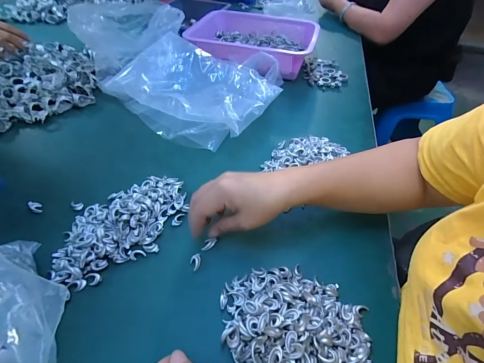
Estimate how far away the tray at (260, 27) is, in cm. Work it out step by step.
Endpoints: (200, 19), (311, 54)
Actual size ~ 30.3 cm
Size in pixels = sqrt((311 - 200)**2 + (54 - 19)**2) = 116 px
Focal length ~ 270 px
Distance from the camera = focal length * actual size / size in pixels = 270 * 30.3 / 116 = 70.5 cm
